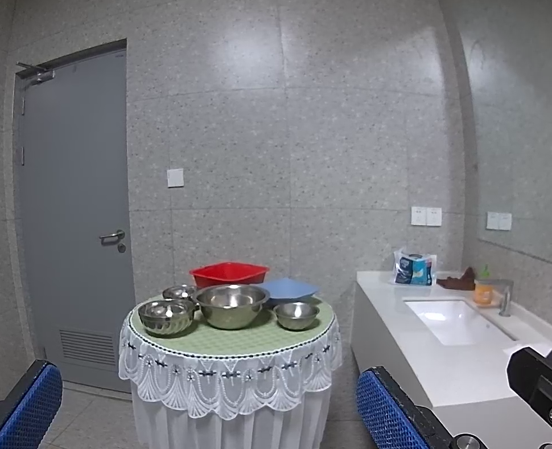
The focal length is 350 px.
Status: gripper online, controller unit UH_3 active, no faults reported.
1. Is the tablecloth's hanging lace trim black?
No, the lace trim is white.
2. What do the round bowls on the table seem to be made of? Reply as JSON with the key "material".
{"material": "metal"}
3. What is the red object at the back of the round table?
It is a red plastic basin or tray.
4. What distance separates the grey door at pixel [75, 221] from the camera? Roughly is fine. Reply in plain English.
It's about 1.8 metres away.
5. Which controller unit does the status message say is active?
The active controller unit is UH_3.
